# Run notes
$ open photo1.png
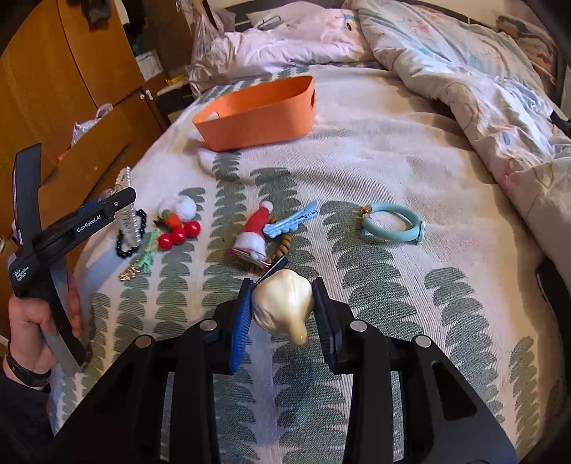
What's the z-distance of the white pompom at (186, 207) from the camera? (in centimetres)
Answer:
approx. 24.5 cm
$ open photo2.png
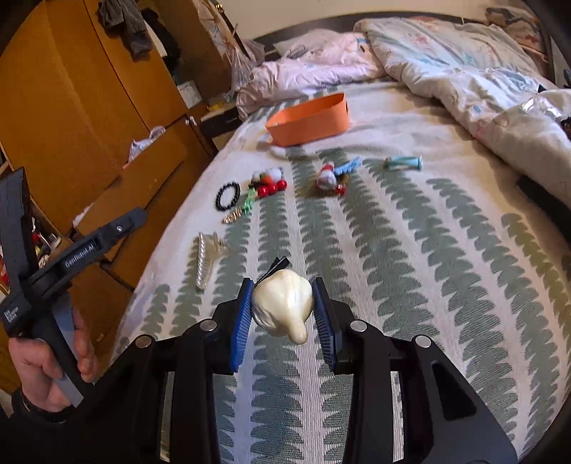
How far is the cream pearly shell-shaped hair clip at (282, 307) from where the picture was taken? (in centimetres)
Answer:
approx. 9.3 cm
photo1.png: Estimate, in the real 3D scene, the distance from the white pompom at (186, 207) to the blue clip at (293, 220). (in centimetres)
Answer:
approx. 13.3 cm
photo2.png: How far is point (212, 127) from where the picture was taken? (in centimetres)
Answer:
approx. 154.2 cm
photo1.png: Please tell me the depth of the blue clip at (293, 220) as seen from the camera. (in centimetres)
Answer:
approx. 20.0 cm
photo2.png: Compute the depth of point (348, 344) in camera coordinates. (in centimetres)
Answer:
approx. 6.8 cm
